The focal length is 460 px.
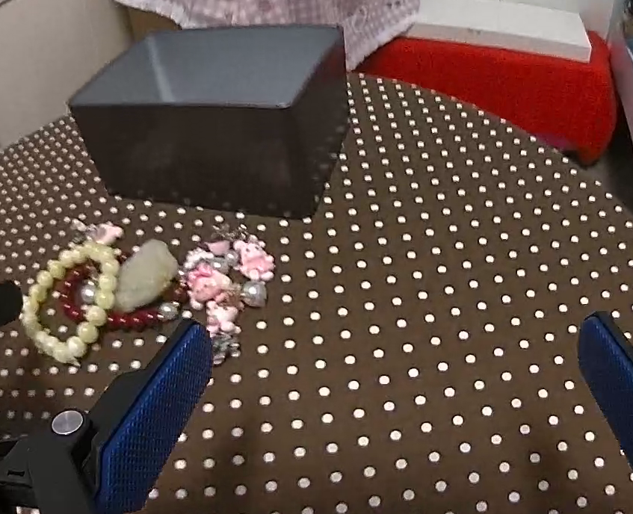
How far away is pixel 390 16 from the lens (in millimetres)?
1129

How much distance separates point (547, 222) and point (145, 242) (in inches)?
8.54

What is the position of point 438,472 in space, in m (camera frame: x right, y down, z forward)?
(0.041, 0.079, 0.151)

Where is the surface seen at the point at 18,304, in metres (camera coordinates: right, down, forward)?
(-0.144, 0.027, 0.189)

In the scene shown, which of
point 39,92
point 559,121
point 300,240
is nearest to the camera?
point 300,240

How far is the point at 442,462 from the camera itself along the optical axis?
15.3cm

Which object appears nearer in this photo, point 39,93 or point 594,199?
point 594,199

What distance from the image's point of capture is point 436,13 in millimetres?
1179

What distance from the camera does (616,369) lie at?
84 millimetres

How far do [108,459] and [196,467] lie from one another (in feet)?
0.34

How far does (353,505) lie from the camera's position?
0.15m

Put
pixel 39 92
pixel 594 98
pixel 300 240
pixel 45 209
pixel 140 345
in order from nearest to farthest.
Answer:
pixel 140 345
pixel 300 240
pixel 45 209
pixel 39 92
pixel 594 98

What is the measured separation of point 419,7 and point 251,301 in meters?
1.24

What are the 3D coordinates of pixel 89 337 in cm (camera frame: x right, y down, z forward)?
(-10.7, 4.0, 19.7)

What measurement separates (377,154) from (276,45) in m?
0.09

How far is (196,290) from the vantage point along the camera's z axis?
8.15 inches

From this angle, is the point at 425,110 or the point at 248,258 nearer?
the point at 248,258

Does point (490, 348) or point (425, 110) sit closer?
point (490, 348)

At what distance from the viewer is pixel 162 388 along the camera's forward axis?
0.09m

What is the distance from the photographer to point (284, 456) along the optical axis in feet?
0.54

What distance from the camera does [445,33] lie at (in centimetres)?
113.1

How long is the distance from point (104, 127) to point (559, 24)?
1338 mm

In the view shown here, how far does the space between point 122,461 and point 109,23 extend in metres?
1.14
